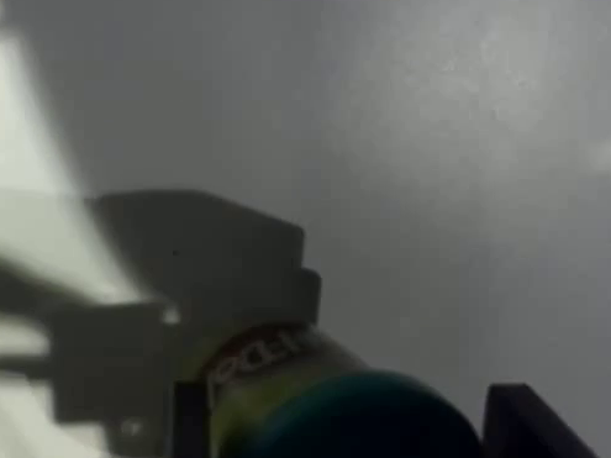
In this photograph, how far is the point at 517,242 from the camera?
217 millimetres

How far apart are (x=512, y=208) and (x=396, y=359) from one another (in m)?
0.043

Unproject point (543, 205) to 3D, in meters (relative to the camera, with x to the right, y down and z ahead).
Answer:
(0.053, -0.005, 0.215)

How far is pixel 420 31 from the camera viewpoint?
194 mm

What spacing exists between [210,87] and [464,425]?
8.3 cm

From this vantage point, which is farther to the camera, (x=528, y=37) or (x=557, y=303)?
(x=557, y=303)

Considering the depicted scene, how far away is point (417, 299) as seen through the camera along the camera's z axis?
0.705ft

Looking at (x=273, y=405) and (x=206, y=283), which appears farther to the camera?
(x=206, y=283)

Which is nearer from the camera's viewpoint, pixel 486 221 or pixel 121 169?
pixel 121 169

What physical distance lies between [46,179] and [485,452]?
10.1 cm

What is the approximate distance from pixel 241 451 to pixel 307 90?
77 mm

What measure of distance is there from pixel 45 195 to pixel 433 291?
0.300 feet

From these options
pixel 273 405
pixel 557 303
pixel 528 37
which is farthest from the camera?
pixel 557 303

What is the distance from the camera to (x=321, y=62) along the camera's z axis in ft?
0.625

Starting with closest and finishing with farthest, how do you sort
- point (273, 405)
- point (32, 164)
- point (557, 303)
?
1. point (273, 405)
2. point (32, 164)
3. point (557, 303)

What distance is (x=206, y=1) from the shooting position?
0.592ft

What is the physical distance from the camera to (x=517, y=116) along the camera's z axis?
20.6 cm

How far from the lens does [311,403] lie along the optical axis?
0.155 metres

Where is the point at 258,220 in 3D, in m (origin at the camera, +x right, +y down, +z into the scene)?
(-0.010, -0.002, 0.198)

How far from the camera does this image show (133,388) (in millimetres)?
202

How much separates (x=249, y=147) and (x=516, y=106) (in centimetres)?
5.9

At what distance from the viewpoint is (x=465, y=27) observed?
196mm

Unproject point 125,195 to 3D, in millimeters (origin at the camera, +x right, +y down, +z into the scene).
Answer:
(-38, -7, 188)
